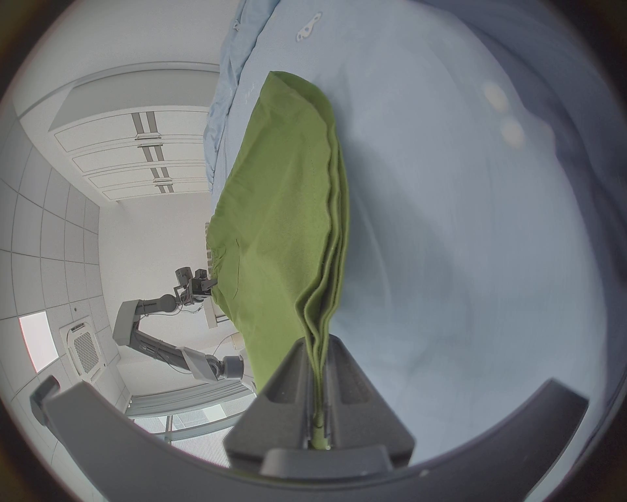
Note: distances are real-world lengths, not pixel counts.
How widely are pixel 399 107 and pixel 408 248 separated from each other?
79mm

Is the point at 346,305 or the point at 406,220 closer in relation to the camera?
the point at 406,220

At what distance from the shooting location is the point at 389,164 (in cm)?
8.4

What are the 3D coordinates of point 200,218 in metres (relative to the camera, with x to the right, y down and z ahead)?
(-1.869, -0.556, 2.492)

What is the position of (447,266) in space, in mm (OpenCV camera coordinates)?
(64, 7, 67)

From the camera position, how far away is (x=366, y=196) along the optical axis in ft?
0.328

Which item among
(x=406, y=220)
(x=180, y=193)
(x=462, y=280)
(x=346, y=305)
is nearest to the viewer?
(x=462, y=280)

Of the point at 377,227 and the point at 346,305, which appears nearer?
the point at 377,227

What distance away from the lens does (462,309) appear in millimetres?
61

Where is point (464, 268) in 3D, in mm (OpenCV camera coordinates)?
(68, 7, 60)

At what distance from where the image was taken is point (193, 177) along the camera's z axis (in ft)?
5.705

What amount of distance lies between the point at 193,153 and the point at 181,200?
1174 millimetres

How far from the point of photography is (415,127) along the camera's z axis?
0.218 ft

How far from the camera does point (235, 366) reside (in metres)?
0.474

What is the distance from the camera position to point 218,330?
3.066 meters

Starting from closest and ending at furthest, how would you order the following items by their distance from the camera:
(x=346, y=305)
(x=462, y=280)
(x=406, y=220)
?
1. (x=462, y=280)
2. (x=406, y=220)
3. (x=346, y=305)

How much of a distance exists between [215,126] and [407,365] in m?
0.982

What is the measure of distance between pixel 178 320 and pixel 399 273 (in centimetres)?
381.6

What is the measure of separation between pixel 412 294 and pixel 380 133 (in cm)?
9.4

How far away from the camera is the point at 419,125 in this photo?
6.5 centimetres

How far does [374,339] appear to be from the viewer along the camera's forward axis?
0.107 m

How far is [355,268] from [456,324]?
2.77 inches

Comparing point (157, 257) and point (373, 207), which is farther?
point (157, 257)
